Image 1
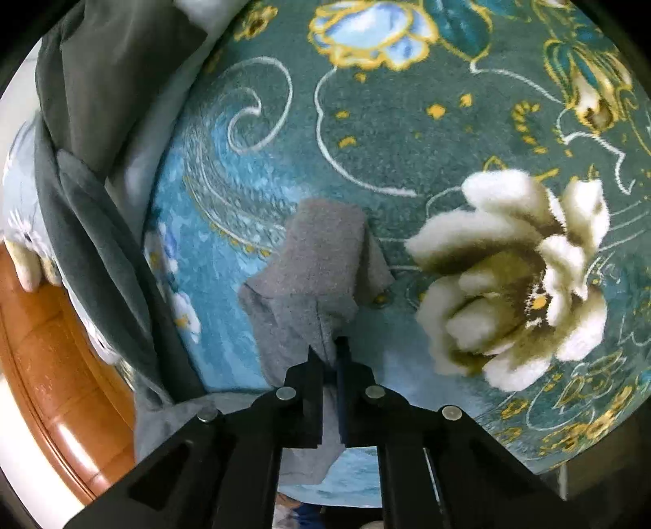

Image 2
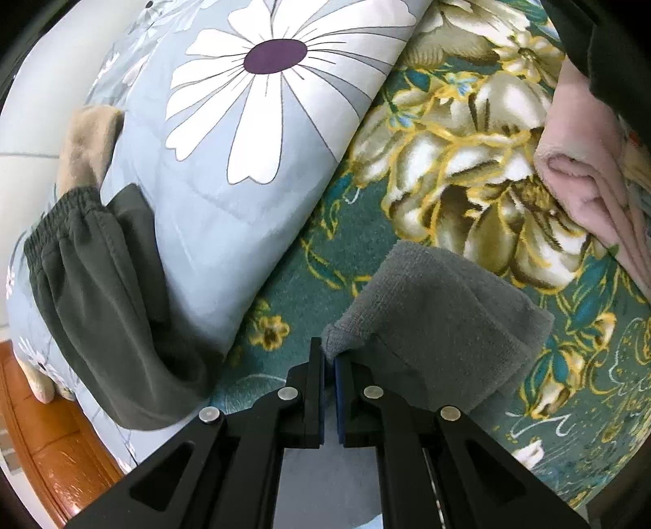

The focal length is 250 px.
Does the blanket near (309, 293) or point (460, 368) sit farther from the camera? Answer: The blanket near (309, 293)
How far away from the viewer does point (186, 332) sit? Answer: 19.5 cm
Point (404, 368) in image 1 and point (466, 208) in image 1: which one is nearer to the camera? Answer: Point (466, 208) in image 1
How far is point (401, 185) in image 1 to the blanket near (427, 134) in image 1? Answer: 3.6 cm
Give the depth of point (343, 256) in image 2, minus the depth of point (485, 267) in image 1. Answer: 6.0 cm
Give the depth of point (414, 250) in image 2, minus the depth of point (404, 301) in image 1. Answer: -4.9 cm
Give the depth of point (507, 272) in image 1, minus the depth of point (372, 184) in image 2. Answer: -5.3 cm
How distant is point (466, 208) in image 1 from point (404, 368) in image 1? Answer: 12.5 cm
